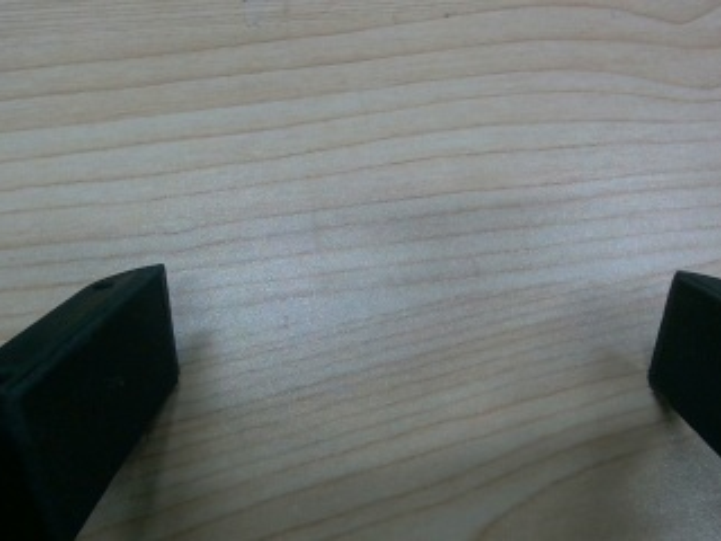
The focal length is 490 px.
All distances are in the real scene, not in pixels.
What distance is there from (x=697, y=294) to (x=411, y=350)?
0.06 m

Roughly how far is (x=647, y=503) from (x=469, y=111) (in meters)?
0.12

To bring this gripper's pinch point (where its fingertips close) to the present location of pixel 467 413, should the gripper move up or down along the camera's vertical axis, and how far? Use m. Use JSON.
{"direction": "down", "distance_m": 0.027}

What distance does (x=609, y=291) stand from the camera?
13.0 cm

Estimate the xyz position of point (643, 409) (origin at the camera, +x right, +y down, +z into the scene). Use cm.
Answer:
(7.0, 3.4, 11.8)

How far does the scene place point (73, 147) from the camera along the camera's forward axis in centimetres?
14.5

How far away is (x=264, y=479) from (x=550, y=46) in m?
0.16

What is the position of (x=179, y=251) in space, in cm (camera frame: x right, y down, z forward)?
(-4.9, -0.5, 13.3)

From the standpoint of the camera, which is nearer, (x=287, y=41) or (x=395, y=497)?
(x=395, y=497)

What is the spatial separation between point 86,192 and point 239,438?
3.25 inches

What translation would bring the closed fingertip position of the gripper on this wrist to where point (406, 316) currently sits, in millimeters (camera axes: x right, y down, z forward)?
(1, 4, 13)

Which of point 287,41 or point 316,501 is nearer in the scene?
point 316,501

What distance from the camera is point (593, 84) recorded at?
16.0 cm

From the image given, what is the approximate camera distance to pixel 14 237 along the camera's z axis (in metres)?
0.13

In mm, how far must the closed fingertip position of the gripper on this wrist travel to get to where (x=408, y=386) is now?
22

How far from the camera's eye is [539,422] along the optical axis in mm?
117

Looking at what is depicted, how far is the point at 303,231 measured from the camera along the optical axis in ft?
0.45

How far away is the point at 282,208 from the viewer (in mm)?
138

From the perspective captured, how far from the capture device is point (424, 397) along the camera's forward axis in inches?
4.66

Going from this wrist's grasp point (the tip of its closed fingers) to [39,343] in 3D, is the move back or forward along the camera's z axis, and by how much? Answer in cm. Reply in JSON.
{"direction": "back", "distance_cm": 4.9}

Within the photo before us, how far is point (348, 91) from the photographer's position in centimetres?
15.5

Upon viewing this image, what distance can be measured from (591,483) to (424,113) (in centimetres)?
11.2

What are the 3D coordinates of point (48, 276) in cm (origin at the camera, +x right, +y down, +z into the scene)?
(-8.2, 0.1, 12.9)

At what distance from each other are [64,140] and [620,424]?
6.76 inches
